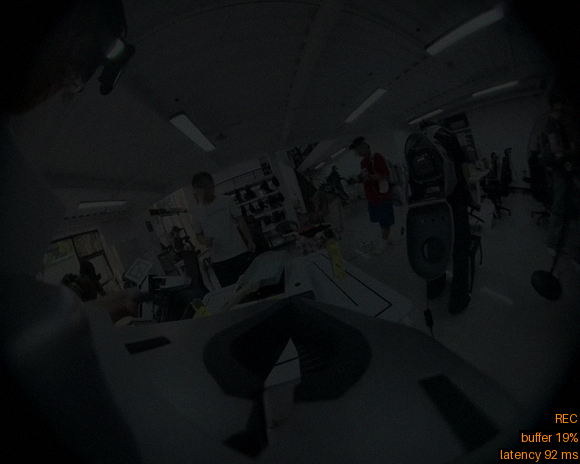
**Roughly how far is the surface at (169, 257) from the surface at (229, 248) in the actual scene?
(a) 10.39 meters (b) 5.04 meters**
(b) 5.04 meters

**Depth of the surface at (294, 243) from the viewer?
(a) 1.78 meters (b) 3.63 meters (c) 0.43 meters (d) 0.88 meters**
(b) 3.63 meters

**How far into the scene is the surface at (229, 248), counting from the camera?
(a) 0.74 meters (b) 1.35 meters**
(b) 1.35 meters

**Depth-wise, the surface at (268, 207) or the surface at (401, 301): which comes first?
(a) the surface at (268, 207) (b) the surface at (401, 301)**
(b) the surface at (401, 301)

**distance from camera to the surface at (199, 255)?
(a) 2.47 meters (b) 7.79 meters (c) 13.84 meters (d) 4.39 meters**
(a) 2.47 meters

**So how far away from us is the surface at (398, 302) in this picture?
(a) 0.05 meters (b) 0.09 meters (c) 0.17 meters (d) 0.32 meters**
(d) 0.32 meters

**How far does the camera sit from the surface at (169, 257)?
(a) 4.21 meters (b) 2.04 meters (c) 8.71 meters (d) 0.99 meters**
(a) 4.21 meters

